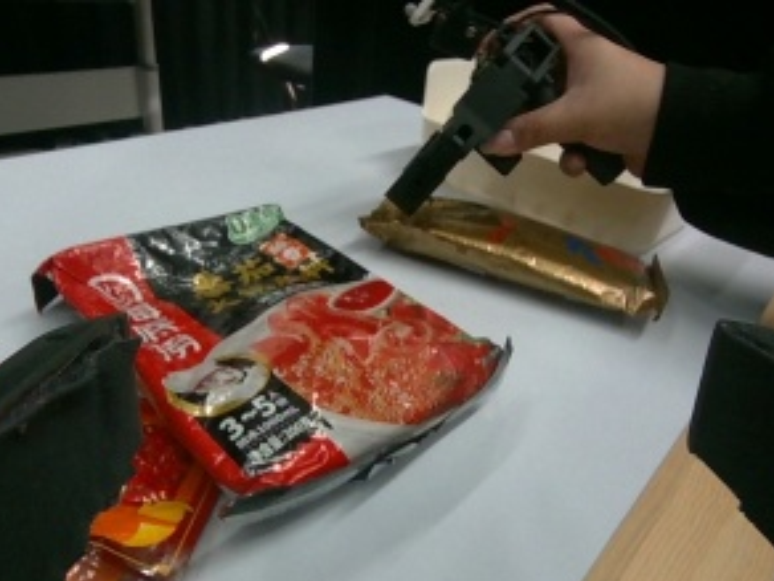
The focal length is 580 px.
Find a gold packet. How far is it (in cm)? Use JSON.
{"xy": [483, 240], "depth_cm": 35.8}
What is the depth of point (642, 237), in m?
0.409
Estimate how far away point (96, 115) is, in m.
1.754
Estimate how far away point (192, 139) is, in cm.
54.3
